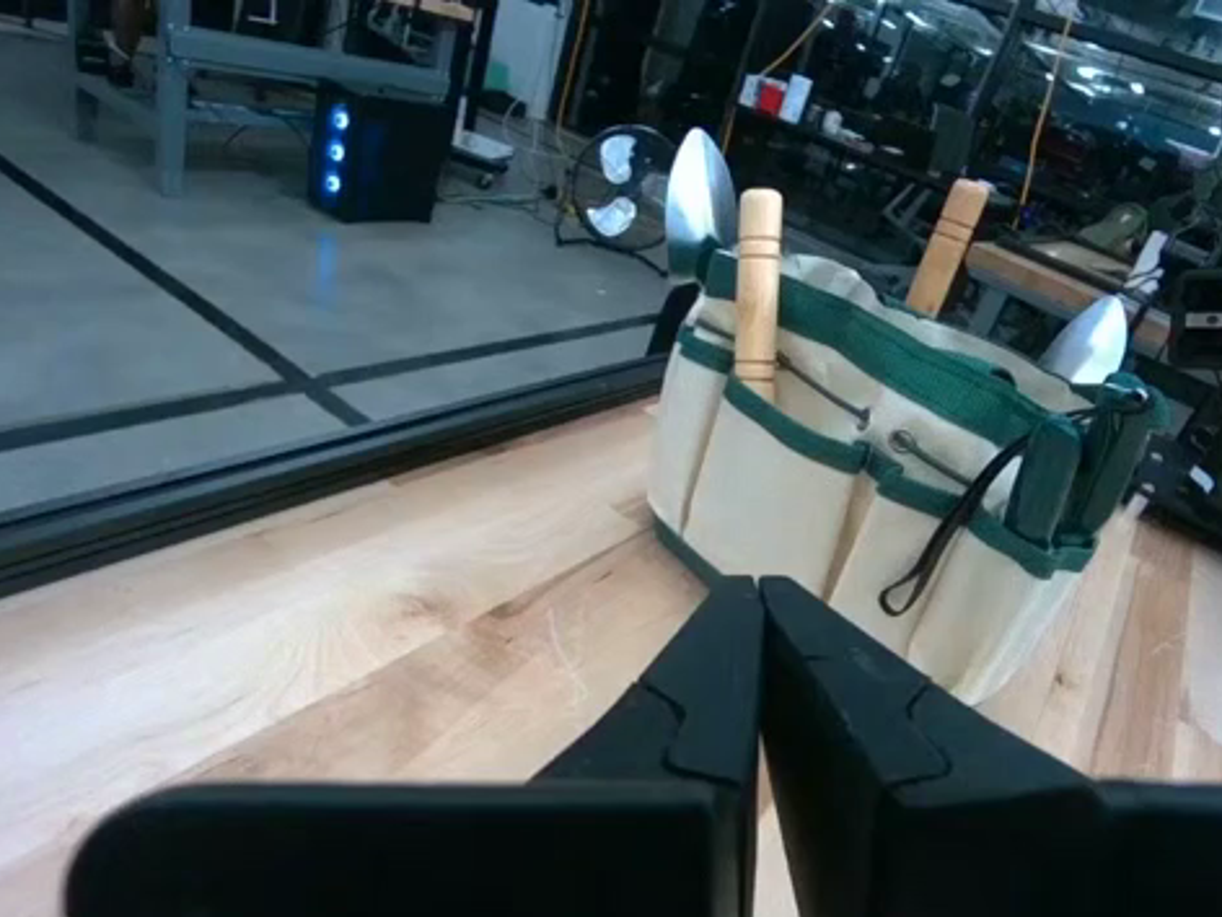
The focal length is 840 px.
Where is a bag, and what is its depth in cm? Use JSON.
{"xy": [917, 488], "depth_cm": 32.7}
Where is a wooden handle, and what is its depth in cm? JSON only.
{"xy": [762, 203], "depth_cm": 34.7}
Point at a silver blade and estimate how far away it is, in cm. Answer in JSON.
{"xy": [697, 182], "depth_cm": 39.7}
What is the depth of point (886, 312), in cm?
36.4
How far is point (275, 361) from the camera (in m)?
2.42
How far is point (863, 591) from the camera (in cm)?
36.1
